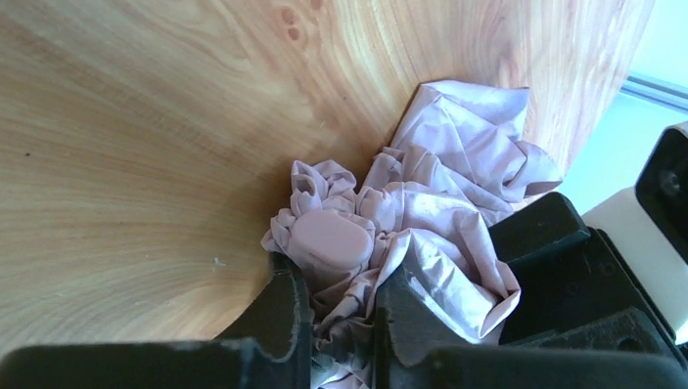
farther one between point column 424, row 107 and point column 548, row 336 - Point column 424, row 107
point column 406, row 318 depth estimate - 8.7 centimeters
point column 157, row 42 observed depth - 8.9 centimeters
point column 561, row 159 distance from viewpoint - 59.6 centimeters
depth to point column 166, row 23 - 8.9 centimeters
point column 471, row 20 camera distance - 19.1 centimeters
